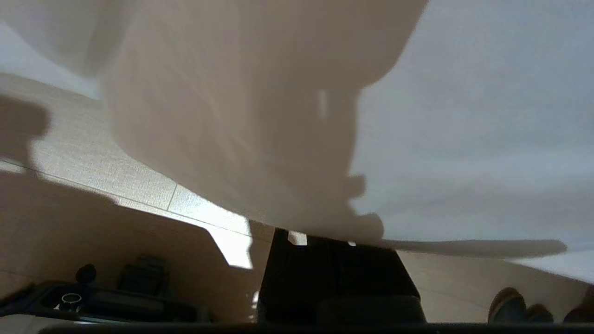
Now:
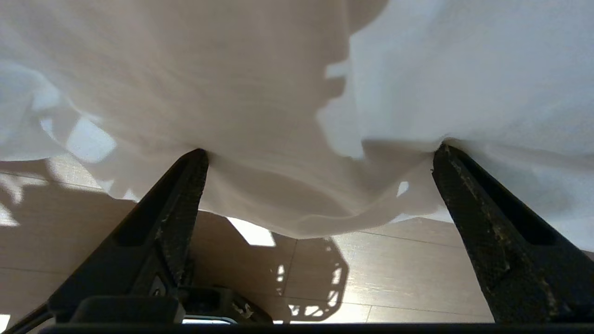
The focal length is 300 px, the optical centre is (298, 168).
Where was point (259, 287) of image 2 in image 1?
[230, 311]
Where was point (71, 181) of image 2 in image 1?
[51, 171]
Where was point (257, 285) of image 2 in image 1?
[229, 310]
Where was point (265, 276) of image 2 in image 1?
[239, 300]
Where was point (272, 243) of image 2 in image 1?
[252, 265]
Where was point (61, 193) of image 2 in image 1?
[36, 183]
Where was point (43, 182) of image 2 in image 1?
[19, 168]
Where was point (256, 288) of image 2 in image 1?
[228, 312]
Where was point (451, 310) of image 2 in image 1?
out of view
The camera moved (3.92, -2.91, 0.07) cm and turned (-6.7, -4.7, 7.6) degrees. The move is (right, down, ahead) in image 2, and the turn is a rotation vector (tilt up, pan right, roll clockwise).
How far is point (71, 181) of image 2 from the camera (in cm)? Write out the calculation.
Same point in image 1: (51, 171)
Lens distortion: small
Corrected for the turn = (51, 171) rotated by (6.7, 4.7, -7.6) degrees = (90, 166)
Disparity in x = 90 - 71 = 19 px
Pixels from centre = 90 - 298 = -208 px
Depth = (focal length * move right - pixels from centre * move ahead) / disparity = (300 * 3.92 - (-208) * 0.07) / 19 = (1176 - (-14.56)) / 19 = 1190.56 / 19 = 62.7 cm
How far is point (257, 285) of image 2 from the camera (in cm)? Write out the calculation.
Same point in image 1: (229, 310)
Lens distortion: small
Corrected for the turn = (229, 310) rotated by (6.7, 4.7, -7.6) degrees = (273, 273)
Disparity in x = 273 - 257 = 16 px
Pixels from centre = 273 - 298 = -25 px
Depth = (focal length * move right - pixels from centre * move ahead) / disparity = (300 * 3.92 - (-25) * 0.07) / 16 = (1176 - (-1.75)) / 16 = 1177.75 / 16 = 73.6 cm
